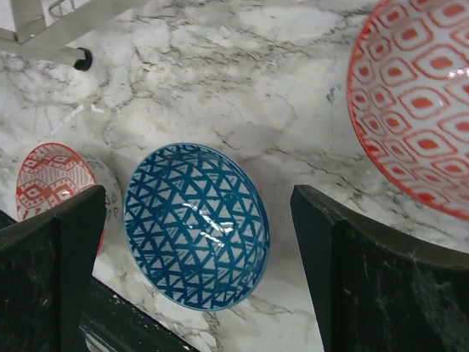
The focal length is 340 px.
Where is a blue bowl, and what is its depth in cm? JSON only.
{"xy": [196, 218], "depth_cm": 27.9}
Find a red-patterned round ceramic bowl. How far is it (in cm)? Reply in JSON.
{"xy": [415, 90], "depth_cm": 18.0}
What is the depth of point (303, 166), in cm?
24.6
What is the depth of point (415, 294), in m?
0.061
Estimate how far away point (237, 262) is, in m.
0.253
